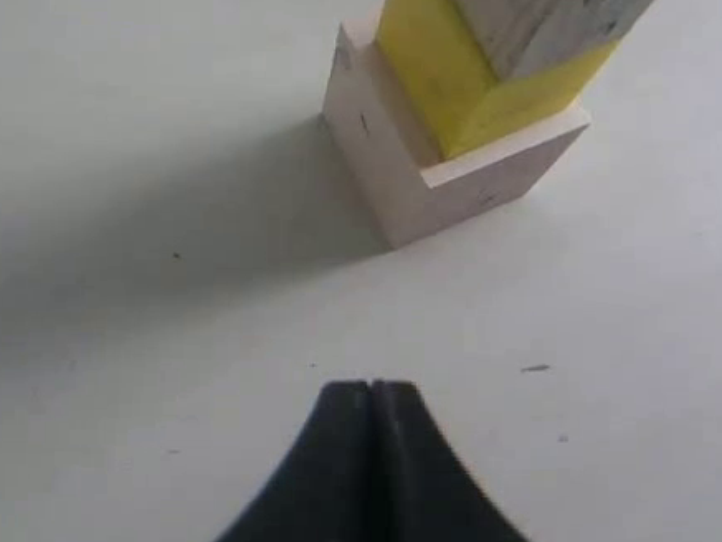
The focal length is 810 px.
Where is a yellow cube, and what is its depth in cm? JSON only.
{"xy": [465, 104], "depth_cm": 29.0}
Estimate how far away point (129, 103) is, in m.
0.399
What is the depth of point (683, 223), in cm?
42.3
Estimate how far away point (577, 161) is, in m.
0.427
